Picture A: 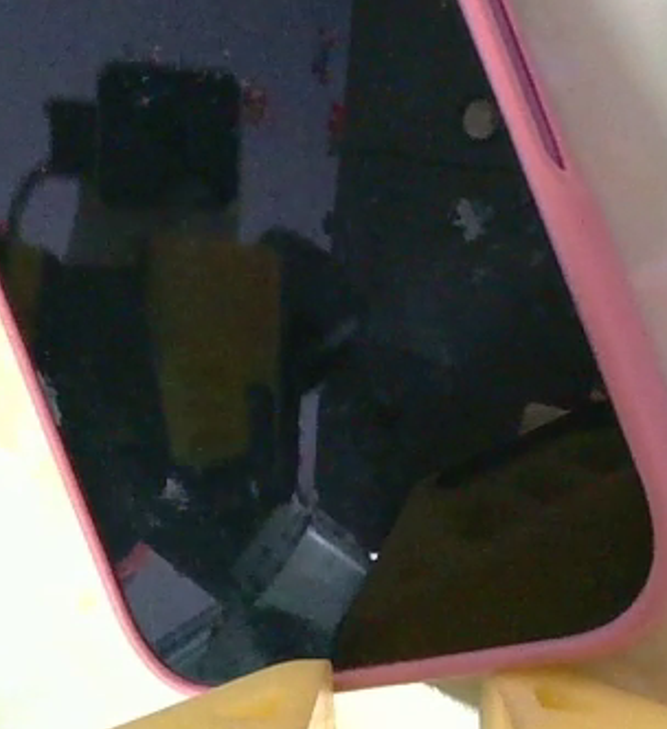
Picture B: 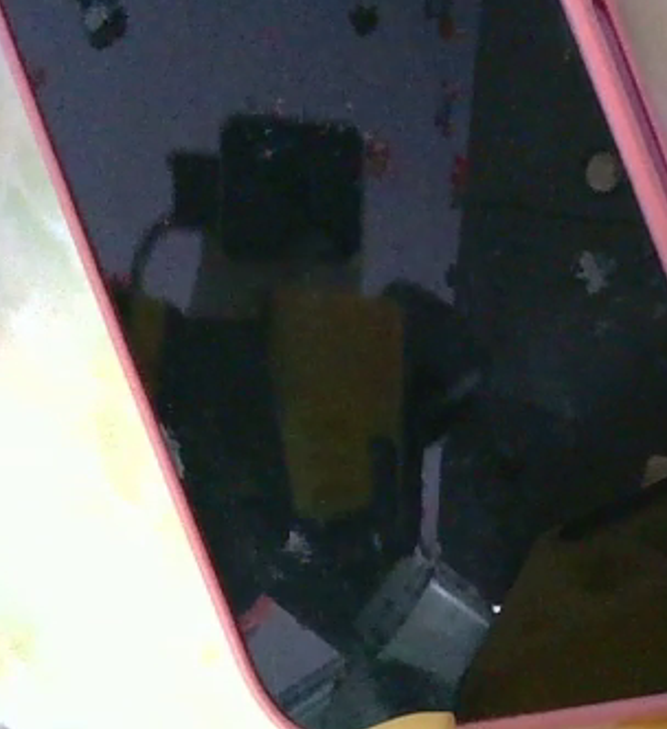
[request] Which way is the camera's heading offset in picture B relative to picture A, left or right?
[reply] left
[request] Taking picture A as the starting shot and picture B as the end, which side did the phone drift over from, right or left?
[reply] left
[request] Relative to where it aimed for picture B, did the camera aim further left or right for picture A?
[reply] right
